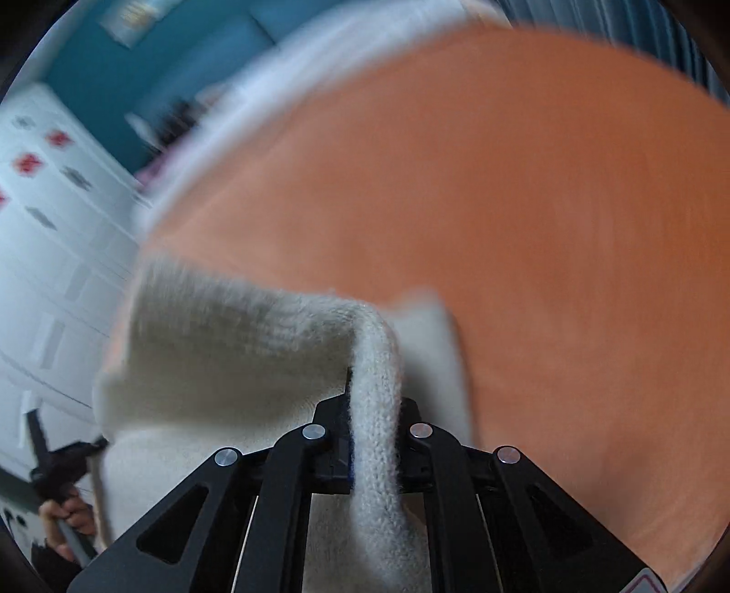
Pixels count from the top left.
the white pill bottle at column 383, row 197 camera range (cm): Not in this picture.
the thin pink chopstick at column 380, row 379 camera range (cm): No thin pink chopstick in this image.
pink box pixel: Not in this picture.
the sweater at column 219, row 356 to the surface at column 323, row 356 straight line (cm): 5.4
